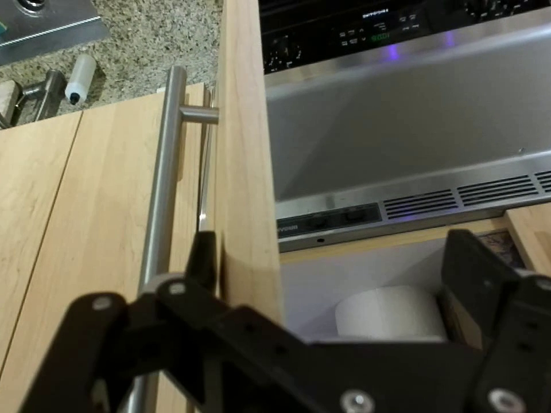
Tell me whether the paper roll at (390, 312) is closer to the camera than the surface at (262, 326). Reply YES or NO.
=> NO
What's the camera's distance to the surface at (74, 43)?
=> It's roughly 130.9 centimetres from the lens.
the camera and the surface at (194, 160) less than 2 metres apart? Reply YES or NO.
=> YES
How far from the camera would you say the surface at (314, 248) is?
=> The surface at (314, 248) sits about 54.3 centimetres away.
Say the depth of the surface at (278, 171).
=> It's 54.1 centimetres away.
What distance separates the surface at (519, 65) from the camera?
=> I'd say 47.4 centimetres.
